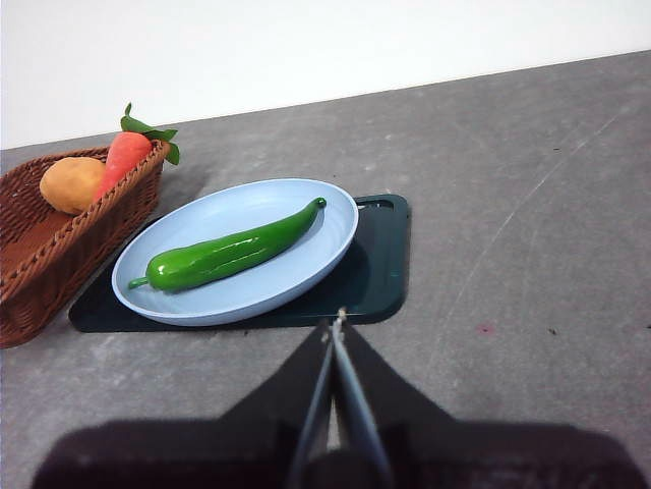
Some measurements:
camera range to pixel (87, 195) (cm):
48
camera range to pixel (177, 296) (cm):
35
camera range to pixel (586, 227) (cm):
34
